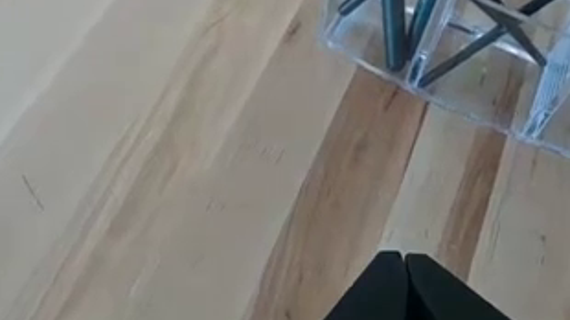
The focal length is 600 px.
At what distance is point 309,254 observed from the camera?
0.268 metres

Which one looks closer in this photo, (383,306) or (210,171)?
(383,306)

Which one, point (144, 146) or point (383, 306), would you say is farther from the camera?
point (144, 146)

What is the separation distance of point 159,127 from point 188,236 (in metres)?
0.059

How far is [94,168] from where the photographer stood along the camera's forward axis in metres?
0.286

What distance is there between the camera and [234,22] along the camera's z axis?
13.06 inches

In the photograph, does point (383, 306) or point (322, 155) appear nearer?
point (383, 306)

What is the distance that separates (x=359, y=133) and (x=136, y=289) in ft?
0.421

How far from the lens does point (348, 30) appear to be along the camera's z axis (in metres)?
0.334

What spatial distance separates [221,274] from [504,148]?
15.7 centimetres

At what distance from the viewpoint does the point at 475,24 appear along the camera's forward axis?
1.111 feet

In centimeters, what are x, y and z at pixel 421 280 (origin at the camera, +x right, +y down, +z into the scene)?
(2.1, 1.9, 9.0)

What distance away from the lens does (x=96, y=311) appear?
0.830ft

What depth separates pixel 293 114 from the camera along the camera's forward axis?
30.5cm

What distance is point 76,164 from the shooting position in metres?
0.286

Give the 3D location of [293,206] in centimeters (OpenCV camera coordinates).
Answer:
(0.5, 2.2, 27.9)

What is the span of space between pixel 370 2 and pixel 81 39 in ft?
0.515

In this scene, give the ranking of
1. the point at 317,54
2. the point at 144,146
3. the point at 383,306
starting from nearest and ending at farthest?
the point at 383,306
the point at 144,146
the point at 317,54

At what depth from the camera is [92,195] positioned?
10.97 inches

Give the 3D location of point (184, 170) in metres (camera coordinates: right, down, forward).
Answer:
(-0.046, 0.005, 0.287)

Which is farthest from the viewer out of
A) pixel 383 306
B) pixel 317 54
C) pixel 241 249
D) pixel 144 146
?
pixel 317 54

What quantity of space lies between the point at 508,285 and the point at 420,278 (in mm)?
195

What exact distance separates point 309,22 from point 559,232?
17.4cm
